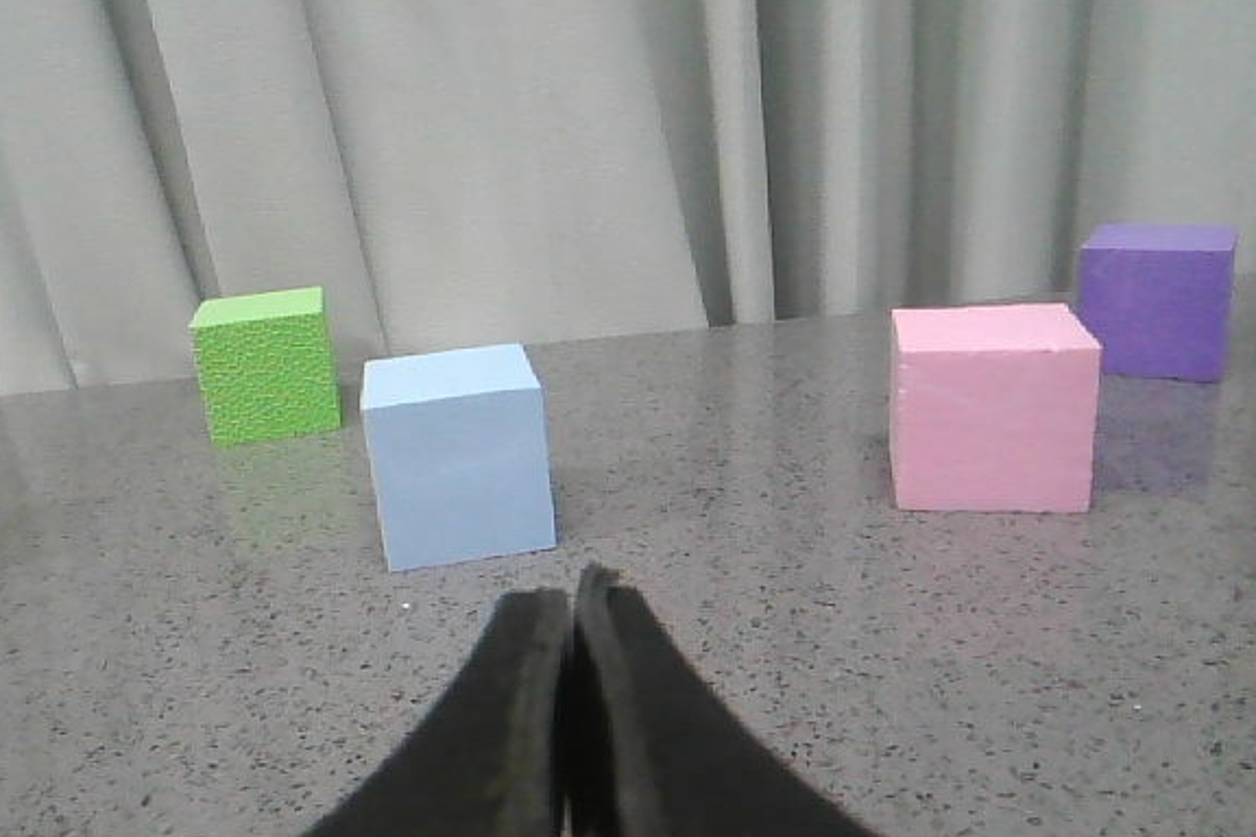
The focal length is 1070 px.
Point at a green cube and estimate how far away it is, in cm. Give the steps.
Position in the image: (264, 356)
Endpoints: (256, 296), (274, 436)
Span in pixels = √((274 − 256)² + (436 − 296)²) = 141 px
True span ≈ 7.2 cm
Distance = focal length × true span / span in pixels = 1070 × 7.2 / 141 = 54.6 cm
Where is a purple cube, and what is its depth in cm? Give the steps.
Position in the image: (1156, 280)
Endpoints: (1148, 375), (1160, 225)
Span in pixels = √((1160 − 1148)² + (375 − 225)²) = 150 px
True span ≈ 7.2 cm
Distance = focal length × true span / span in pixels = 1070 × 7.2 / 150 = 51.4 cm
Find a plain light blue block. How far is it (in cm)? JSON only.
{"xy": [452, 417], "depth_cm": 35.7}
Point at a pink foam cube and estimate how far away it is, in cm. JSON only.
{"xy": [995, 384], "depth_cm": 36.1}
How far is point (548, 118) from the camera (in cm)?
61.2
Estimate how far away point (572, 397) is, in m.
0.540
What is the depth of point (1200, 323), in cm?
47.4
